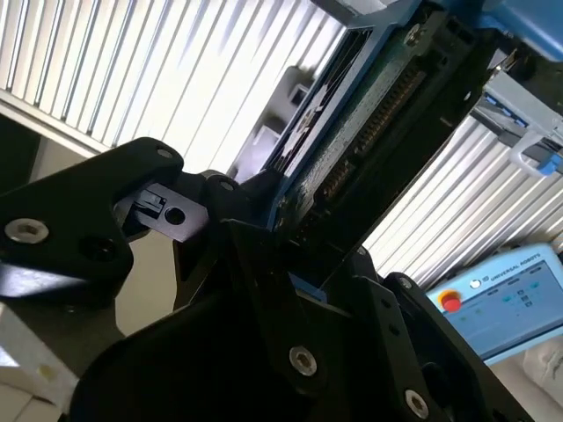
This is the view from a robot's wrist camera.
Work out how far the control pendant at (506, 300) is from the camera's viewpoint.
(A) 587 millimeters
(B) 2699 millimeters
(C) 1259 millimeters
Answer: A
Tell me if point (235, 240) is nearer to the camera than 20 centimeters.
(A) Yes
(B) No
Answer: A
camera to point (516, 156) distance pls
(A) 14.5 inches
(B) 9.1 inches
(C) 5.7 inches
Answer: A
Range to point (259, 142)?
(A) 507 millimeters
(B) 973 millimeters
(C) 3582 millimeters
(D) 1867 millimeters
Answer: A
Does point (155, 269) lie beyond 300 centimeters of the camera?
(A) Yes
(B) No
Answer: B
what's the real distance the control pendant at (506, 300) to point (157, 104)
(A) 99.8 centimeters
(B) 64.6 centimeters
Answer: B
